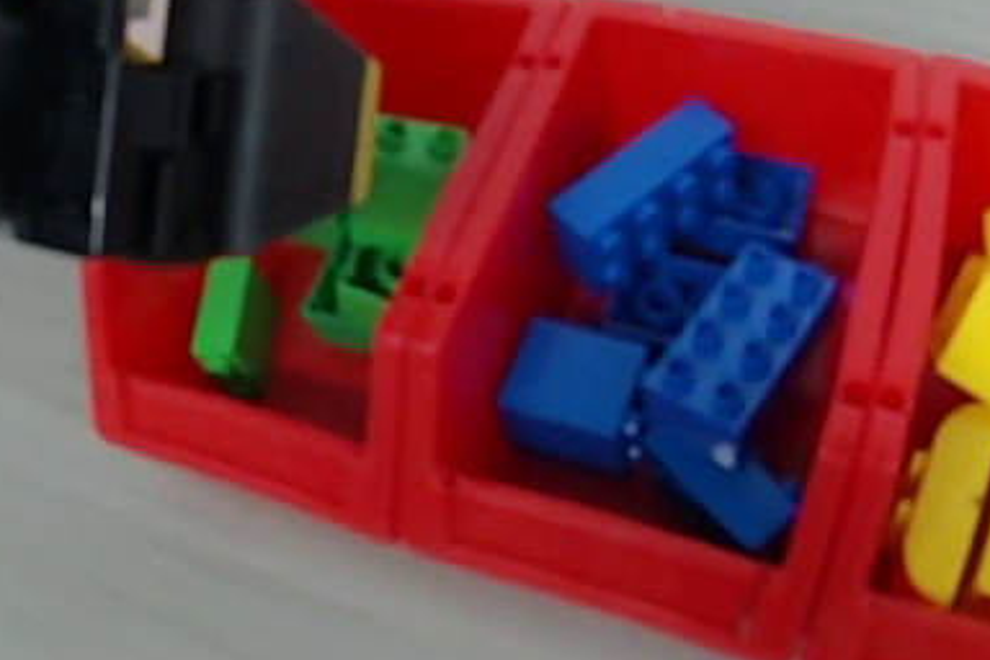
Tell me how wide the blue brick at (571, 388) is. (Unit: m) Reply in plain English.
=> I'd estimate 0.04 m.
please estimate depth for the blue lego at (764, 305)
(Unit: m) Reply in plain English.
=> The camera is 0.29 m from the blue lego at (764, 305).
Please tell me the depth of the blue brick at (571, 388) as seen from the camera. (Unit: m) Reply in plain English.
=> Its depth is about 0.31 m.
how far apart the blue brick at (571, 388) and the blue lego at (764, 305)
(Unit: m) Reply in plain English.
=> That's roughly 0.06 m.
